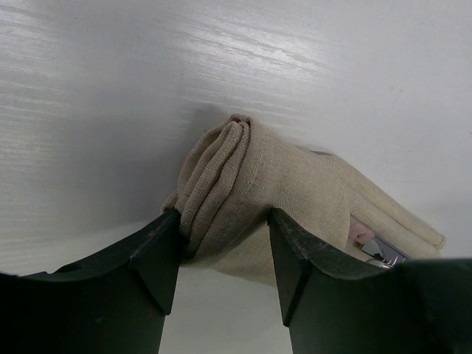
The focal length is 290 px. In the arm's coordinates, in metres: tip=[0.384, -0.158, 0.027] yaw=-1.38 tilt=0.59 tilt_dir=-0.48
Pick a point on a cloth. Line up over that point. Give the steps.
Cloth: pixel (241, 171)
Spot straight below the gripper: (226, 212)
Gap right in the picture ≈ 0.004 m
Gap up in the picture ≈ 0.027 m
Picture right, in the arm's axes = (cos(yaw), sin(yaw)) = (cos(-1.38), sin(-1.38)) = (0.190, -0.982)
Picture up, in the arm's axes = (-sin(yaw), cos(yaw)) = (0.982, 0.190)
Move = gap right × picture right + gap up × picture up = 0.004 × (0.190, -0.982) + 0.027 × (0.982, 0.190) = (0.027, 0.001) m
New position = tip + move = (0.384, -0.158) + (0.027, 0.001) = (0.411, -0.157) m
Distance to move = √(0.027² + 0.001²) = 0.027 m
Lined up already (within 0.02 m)? 0.027 ≥ 0.02, so no
